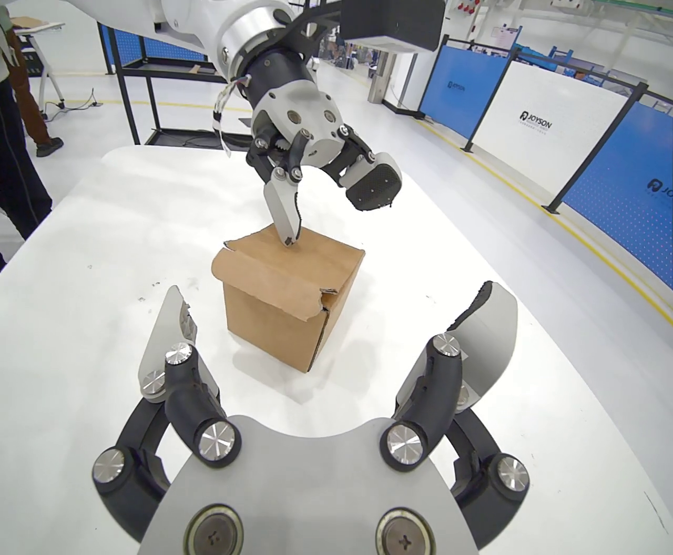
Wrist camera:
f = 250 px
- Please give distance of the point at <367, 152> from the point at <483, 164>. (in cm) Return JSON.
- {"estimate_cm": 349.7}
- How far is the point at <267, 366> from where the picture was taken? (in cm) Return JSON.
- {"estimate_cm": 21.4}
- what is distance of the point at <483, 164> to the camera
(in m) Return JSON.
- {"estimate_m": 2.869}
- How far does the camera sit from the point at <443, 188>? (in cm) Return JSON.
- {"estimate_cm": 221.4}
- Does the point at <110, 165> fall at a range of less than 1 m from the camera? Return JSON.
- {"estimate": true}
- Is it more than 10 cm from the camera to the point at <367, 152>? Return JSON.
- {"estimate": true}
